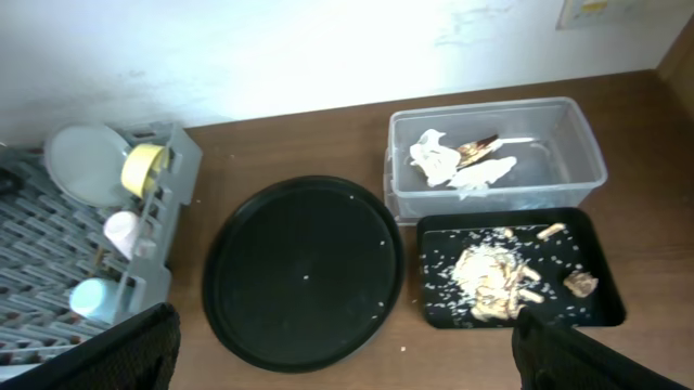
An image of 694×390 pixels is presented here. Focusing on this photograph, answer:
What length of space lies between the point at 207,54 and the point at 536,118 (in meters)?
0.659

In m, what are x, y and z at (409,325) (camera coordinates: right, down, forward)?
(0.102, 0.205, 0.548)

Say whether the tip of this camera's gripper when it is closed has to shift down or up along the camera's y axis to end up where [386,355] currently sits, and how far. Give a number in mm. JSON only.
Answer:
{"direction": "down", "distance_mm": 209}

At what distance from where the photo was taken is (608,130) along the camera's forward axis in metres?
0.675

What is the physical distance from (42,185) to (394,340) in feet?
2.727

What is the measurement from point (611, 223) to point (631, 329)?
169 millimetres

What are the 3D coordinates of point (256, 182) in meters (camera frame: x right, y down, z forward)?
(-0.189, -0.026, 0.762)

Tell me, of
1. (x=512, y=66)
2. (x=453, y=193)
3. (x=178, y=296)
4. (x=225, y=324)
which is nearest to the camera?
(x=453, y=193)

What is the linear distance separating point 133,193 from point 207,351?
40.0 centimetres

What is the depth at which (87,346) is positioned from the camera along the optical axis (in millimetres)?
68

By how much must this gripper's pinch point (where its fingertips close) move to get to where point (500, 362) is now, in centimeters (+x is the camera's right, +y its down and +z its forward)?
(22.4, 20.5, 40.4)

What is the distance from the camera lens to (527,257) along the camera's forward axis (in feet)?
1.866

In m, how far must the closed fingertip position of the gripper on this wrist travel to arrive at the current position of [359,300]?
0.503

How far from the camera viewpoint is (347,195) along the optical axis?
689 mm

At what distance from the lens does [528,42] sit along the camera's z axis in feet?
2.287

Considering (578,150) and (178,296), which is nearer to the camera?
(578,150)

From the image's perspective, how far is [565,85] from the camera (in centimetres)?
76.0

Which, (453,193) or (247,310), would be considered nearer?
(453,193)

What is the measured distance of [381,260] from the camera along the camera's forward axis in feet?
1.998

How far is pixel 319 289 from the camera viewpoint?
600 millimetres

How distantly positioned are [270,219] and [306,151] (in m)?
0.181

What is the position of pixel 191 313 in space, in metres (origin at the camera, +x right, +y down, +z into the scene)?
(-0.270, 0.211, 0.621)

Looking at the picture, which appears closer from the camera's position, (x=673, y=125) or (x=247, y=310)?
(x=247, y=310)

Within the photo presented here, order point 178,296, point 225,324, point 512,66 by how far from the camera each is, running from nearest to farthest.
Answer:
point 225,324, point 178,296, point 512,66

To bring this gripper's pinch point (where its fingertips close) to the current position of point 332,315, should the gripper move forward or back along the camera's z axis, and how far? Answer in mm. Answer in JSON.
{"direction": "forward", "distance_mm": 477}

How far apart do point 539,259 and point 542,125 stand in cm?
25.5

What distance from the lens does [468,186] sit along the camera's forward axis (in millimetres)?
637
